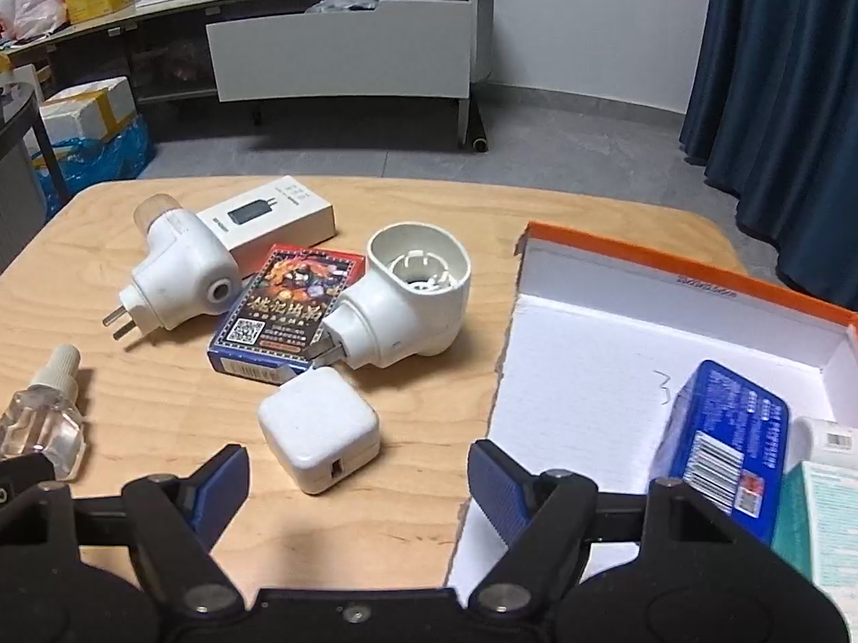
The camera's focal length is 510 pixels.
Question: In a Cartesian frame with y pointing up over the image, would subtracting the y of the card pack from the y of the white charger cube at <318, 428> give a negative or positive number?
Answer: Negative.

Question: If the image were rotated by four quarter turns, would the card pack sit on the right or left?
Answer: Left.

Question: If only the right half of the picture were kept, would the card pack be cropped out?
Answer: Yes.

